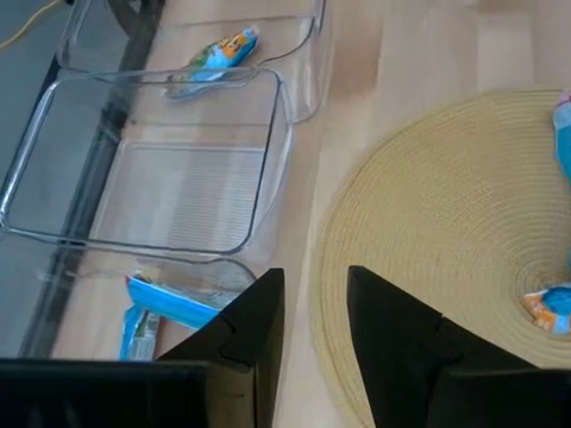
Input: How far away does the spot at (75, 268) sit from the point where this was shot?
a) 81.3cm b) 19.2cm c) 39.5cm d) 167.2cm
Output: c)
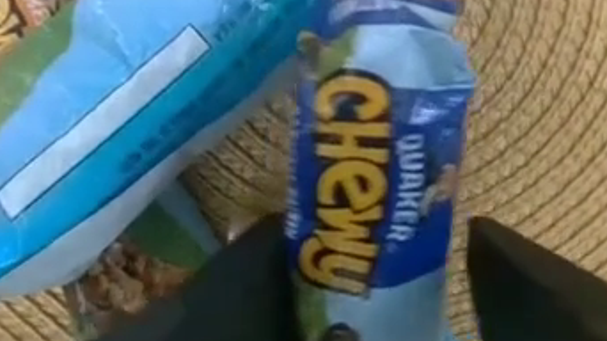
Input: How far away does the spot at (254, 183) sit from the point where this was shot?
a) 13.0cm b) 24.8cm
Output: a)
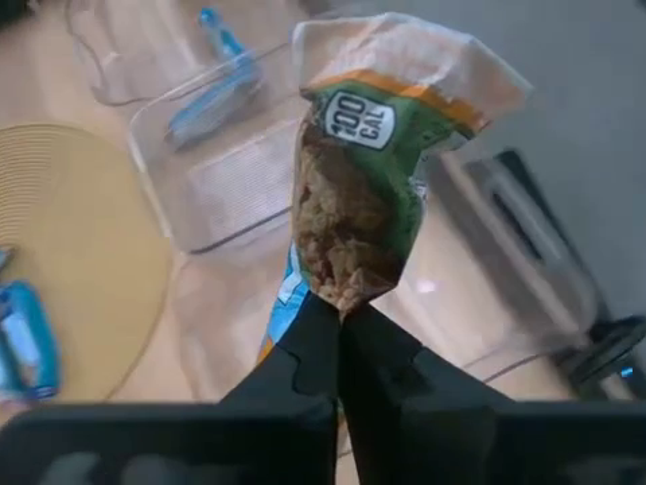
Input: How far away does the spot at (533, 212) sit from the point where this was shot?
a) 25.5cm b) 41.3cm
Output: b)
